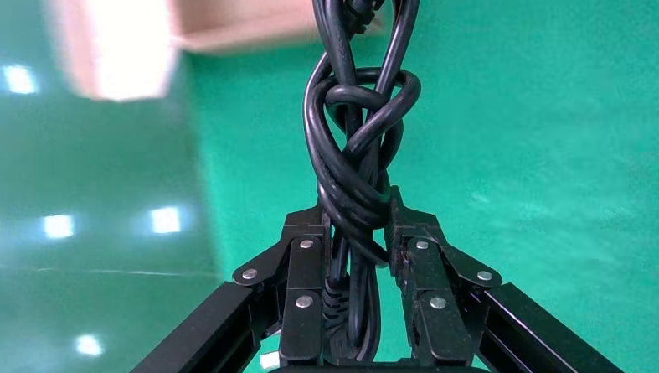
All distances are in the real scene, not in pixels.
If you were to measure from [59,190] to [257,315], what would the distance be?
52.4cm

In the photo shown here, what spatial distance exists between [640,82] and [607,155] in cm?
5.6

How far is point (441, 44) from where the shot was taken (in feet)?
0.994

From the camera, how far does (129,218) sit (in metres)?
0.470

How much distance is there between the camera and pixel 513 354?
93 millimetres

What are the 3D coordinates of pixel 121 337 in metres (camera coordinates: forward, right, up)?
(0.531, -0.304, -0.221)

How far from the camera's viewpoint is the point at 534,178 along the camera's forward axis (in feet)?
0.992

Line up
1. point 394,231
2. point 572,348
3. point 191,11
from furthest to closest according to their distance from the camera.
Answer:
1. point 191,11
2. point 394,231
3. point 572,348

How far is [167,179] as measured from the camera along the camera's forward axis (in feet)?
1.428

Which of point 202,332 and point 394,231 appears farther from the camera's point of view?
point 394,231

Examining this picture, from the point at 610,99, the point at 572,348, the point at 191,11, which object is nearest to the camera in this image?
the point at 572,348

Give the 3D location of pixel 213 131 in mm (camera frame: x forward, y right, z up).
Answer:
(398, -126, 60)

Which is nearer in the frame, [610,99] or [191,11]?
[610,99]

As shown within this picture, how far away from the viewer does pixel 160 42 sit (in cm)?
39.3

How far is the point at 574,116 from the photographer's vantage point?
0.283 meters

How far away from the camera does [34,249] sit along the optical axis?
54.7 centimetres

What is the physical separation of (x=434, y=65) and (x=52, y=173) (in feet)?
1.658

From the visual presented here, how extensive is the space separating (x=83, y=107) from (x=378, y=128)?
0.456 m

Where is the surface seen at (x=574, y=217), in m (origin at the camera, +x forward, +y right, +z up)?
(0.299, 0.207, -0.026)

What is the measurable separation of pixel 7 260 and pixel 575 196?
0.771m

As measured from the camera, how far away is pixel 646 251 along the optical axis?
287mm

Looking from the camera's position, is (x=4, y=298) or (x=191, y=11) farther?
(x=4, y=298)

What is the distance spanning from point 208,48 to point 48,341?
0.562 m
